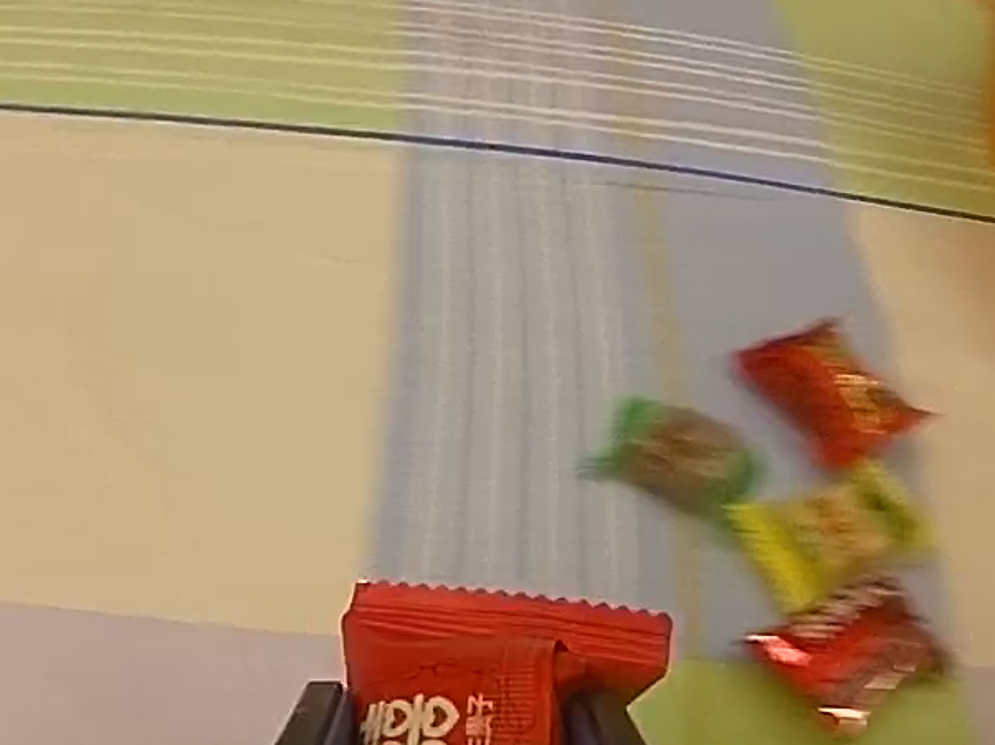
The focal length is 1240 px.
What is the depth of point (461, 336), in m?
0.33
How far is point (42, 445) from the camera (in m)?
0.29
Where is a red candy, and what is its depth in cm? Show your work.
Location: (807, 370)
Edges: (784, 335), (881, 448)
Size in the image = sqrt((881 - 784)^2 + (448 - 335)^2) = 149 px
True size: about 4.0 cm
Distance = focal length * true size / size in the image = 1240 * 4.0 / 149 = 33.3 cm
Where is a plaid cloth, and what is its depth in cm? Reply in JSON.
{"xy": [182, 175], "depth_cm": 35.4}
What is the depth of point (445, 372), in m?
0.32
